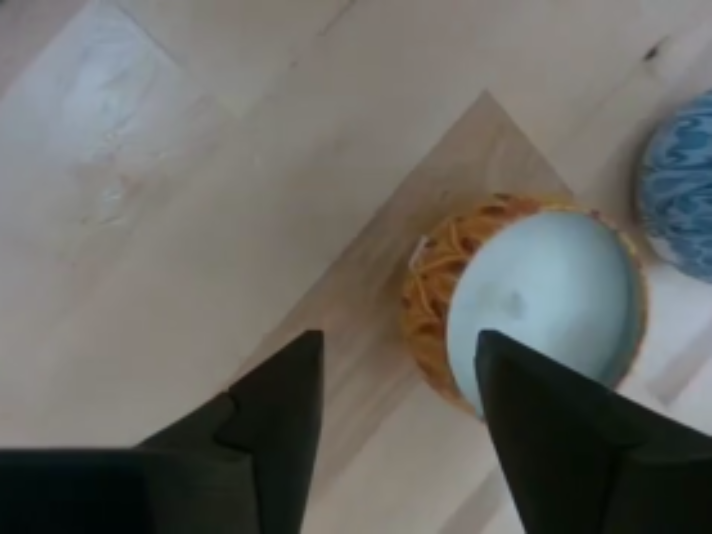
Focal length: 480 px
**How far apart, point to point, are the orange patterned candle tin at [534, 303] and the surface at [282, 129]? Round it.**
3 inches

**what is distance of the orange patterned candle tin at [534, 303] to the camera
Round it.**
5 inches

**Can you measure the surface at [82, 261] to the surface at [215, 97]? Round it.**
2 inches

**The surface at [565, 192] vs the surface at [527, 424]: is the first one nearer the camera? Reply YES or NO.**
NO

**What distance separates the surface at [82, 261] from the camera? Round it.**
5 inches

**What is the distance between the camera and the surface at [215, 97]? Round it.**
5 inches

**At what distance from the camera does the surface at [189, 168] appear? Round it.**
5 inches

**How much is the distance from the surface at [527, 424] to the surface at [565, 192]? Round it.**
4 inches

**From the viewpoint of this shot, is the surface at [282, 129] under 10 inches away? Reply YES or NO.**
YES

